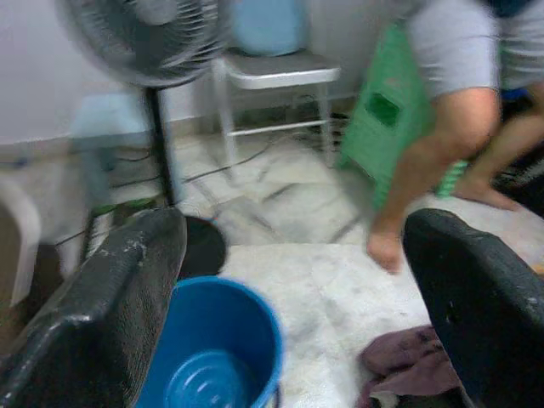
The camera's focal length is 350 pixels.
Report the depth value at point x=390, y=42.
A. 1022 millimetres B. 1496 millimetres
A.
Tell me how far into the scene point x=112, y=131 sits, measured from the camera.
A. 272 millimetres B. 142 millimetres C. 521 millimetres D. 1000 millimetres
D.
Quick one: depth of point x=501, y=254?
A. 109 millimetres B. 68 millimetres
B.
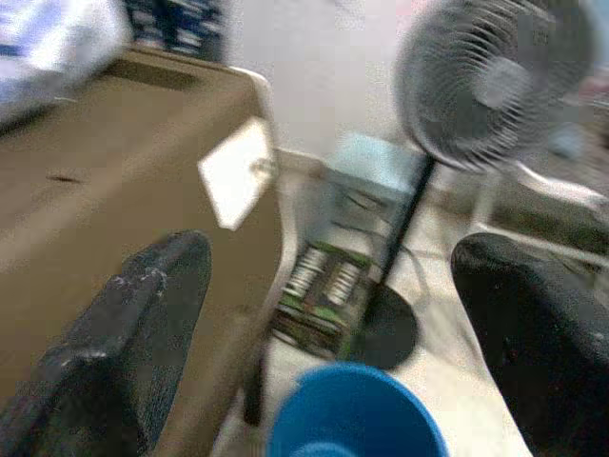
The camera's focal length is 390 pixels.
Report the depth value at point x=498, y=374.
A. 45 millimetres B. 81 millimetres C. 25 millimetres
B.
Tell me how far into the scene point x=207, y=383 sits, measured from the camera.
A. 266 millimetres B. 501 millimetres
A.
Quick one: depth of point x=228, y=215?
A. 274 millimetres B. 464 millimetres
A.
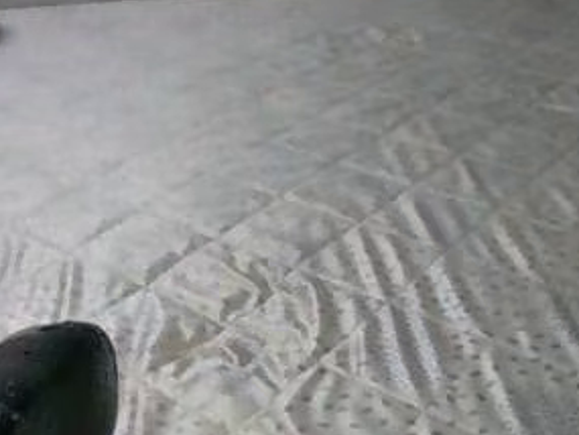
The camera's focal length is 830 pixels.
Report the depth value at point x=155, y=66.
A. 784 millimetres B. 1177 millimetres
B.
Tell me how far into the scene point x=393, y=206 sits, measured from the camera.
A. 825 millimetres B. 179 millimetres C. 1769 millimetres D. 384 millimetres
A.
Quick one: depth of point x=350, y=222?
A. 801 millimetres B. 515 millimetres
A.
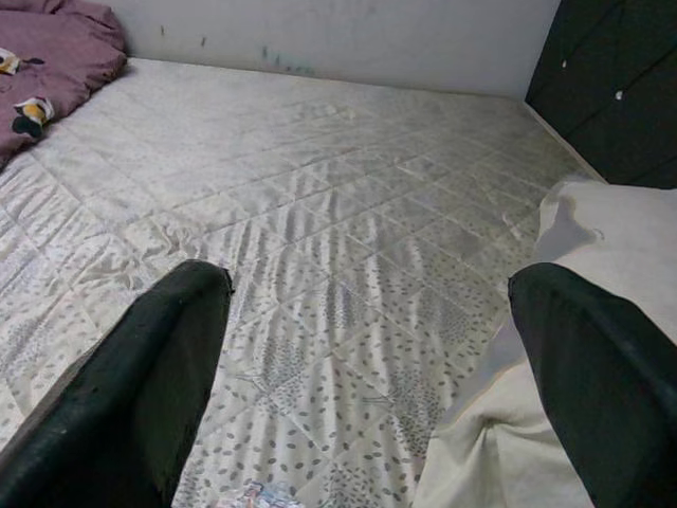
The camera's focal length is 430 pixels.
Report the depth value at point x=142, y=217.
A. 1978 millimetres B. 691 millimetres C. 1169 millimetres
B.
Tell me how far into the scene point x=354, y=329 sits, measured from the camera.
A. 894 millimetres B. 556 millimetres C. 346 millimetres D. 1436 millimetres
B.
Quick one: depth of point x=67, y=257?
A. 1261 millimetres B. 2637 millimetres C. 603 millimetres
C.
